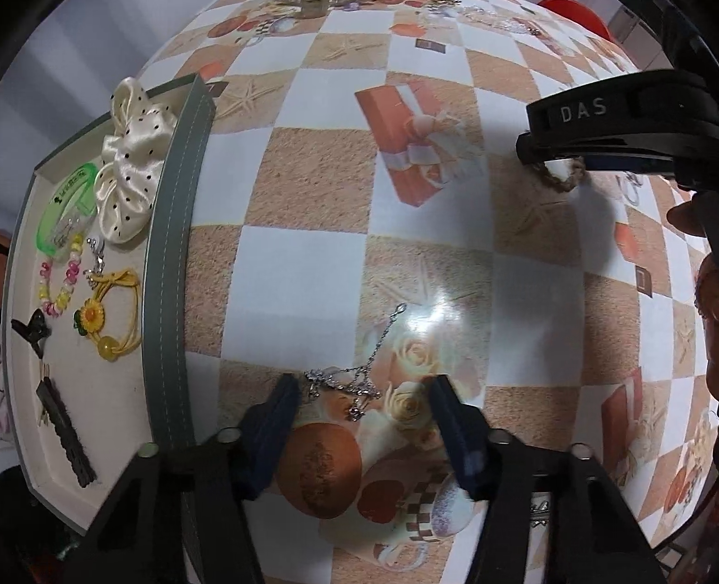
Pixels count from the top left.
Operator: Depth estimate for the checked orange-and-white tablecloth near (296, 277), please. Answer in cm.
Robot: I'd estimate 13.1 centimetres.
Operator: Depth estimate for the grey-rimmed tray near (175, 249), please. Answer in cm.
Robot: I'd estimate 12.0 centimetres.
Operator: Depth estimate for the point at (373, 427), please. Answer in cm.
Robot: I'd estimate 11.8 centimetres.
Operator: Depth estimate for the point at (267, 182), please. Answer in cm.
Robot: I'd estimate 14.1 centimetres.
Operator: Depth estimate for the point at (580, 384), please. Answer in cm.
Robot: I'd estimate 12.0 centimetres.
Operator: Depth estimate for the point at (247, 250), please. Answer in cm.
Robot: I'd estimate 13.3 centimetres.
